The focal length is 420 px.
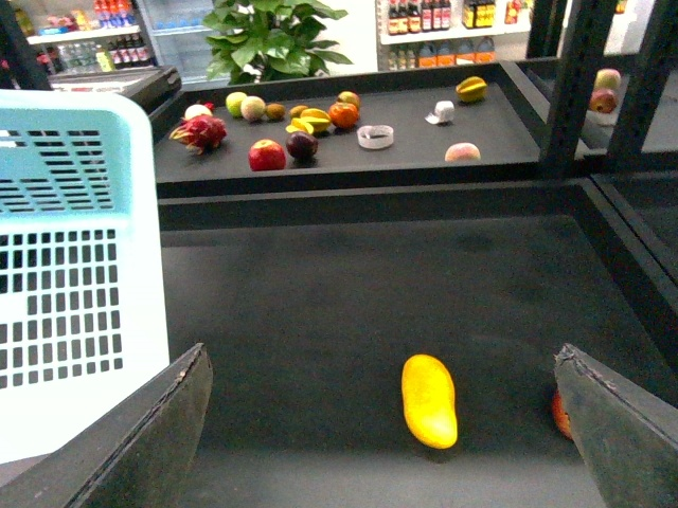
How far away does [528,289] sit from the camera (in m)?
0.664

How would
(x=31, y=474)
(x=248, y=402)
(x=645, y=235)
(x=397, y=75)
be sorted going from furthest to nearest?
(x=397, y=75) → (x=645, y=235) → (x=248, y=402) → (x=31, y=474)

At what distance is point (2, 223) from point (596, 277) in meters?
0.813

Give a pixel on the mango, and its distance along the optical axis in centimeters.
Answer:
[429, 399], 49.5 centimeters

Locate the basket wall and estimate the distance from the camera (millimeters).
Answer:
[64, 264], 472 millimeters

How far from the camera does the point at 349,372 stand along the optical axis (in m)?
0.582

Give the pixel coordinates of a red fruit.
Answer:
(560, 413)

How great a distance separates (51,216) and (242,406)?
0.326 m

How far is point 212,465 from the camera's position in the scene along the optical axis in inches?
19.70

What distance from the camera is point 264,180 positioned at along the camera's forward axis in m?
0.923

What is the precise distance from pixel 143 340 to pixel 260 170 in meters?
0.770

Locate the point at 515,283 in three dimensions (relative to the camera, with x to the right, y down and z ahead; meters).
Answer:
(0.284, 0.039, 0.678)

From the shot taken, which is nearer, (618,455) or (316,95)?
(618,455)

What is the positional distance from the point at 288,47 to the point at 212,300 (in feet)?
5.605

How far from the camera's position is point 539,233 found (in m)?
0.765

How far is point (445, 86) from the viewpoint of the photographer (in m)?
1.379

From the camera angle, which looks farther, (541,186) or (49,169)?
(541,186)

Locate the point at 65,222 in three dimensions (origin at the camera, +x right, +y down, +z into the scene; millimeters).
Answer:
(-314, -42, 479)

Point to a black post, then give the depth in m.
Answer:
(567, 86), 0.707 m

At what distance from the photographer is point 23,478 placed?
2.46 inches

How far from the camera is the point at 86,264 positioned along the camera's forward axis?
47.3 cm
